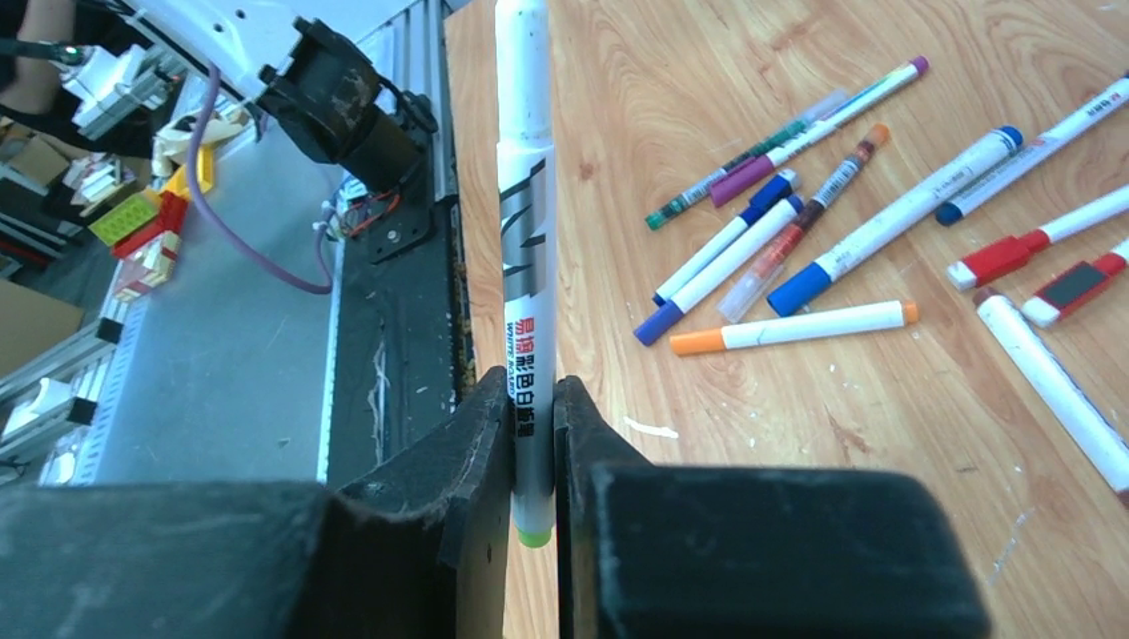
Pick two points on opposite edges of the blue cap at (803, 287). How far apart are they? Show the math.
Real size ~ 3.2 cm
Opposite edges: (774, 309), (824, 272)
Size in pixels = sqrt((824 - 774)**2 + (309 - 272)**2) = 62 px
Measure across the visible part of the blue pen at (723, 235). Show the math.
Real size ~ 10.7 cm
Opposite edges: (654, 295), (795, 173)
Size in pixels = sqrt((795 - 654)**2 + (295 - 173)**2) = 186 px
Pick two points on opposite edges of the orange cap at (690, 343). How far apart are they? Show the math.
Real size ~ 2.8 cm
Opposite edges: (672, 346), (722, 339)
Size in pixels = sqrt((722 - 672)**2 + (346 - 339)**2) = 50 px
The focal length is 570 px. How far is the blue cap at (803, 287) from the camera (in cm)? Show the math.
Depth = focal length * real size / size in pixels = 570 * 3.2 / 62 = 29.4 cm
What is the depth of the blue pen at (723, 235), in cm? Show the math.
Depth = focal length * real size / size in pixels = 570 * 10.7 / 186 = 32.8 cm
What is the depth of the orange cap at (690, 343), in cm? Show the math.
Depth = focal length * real size / size in pixels = 570 * 2.8 / 50 = 31.9 cm
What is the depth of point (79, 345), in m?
0.718
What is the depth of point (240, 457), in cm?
48.5
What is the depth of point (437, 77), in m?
0.607
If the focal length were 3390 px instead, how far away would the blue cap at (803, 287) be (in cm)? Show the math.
Depth = focal length * real size / size in pixels = 3390 * 3.2 / 62 = 175.0 cm
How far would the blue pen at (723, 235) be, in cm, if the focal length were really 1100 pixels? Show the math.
Depth = focal length * real size / size in pixels = 1100 * 10.7 / 186 = 63.3 cm
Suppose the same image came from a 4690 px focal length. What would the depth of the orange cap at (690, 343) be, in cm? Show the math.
Depth = focal length * real size / size in pixels = 4690 * 2.8 / 50 = 262.6 cm
